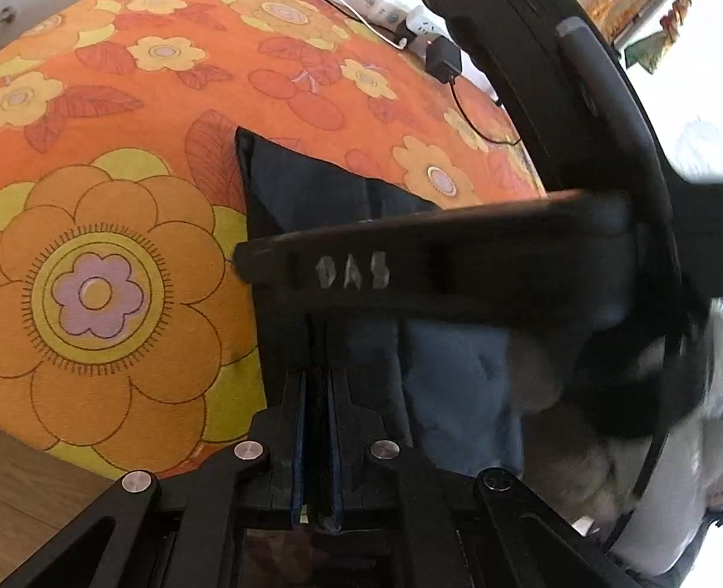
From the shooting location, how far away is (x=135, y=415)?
0.355 feet

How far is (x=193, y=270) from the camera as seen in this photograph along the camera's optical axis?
0.145 meters

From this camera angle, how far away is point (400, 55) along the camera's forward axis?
15.80 inches

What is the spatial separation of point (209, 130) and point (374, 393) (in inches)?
6.62

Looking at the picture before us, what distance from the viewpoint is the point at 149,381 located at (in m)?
0.116

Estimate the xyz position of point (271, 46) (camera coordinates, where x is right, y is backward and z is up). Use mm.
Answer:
(-73, -261, 218)

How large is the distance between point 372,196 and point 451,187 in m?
0.113

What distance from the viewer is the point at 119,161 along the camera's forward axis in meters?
0.145

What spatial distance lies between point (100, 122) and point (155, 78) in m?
0.058

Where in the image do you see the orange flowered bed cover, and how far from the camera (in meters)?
(99,171), 0.137 meters

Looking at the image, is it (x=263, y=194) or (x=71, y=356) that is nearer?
(x=71, y=356)

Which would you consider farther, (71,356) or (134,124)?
(134,124)

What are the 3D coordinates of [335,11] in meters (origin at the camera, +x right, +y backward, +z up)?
(-0.023, -0.387, 0.382)

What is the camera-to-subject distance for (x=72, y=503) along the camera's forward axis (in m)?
0.078

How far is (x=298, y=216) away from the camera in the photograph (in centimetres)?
17.5

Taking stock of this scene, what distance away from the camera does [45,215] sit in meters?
0.114

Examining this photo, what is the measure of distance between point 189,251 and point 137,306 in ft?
0.115

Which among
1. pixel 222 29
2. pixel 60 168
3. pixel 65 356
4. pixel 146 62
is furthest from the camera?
pixel 222 29
